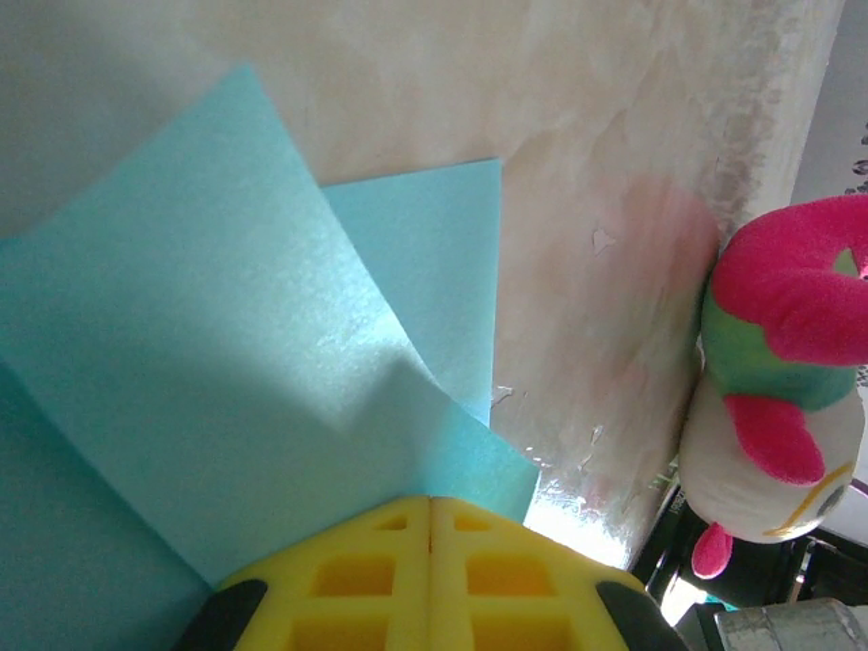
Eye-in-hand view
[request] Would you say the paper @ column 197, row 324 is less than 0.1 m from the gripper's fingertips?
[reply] yes
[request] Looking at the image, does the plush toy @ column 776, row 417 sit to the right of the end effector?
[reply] yes
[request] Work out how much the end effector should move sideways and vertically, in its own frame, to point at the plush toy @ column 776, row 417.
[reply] right 0.162 m, down 0.073 m
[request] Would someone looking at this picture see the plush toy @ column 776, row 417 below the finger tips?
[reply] no
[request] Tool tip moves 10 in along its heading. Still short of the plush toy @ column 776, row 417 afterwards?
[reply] no
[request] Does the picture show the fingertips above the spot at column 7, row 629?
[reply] yes
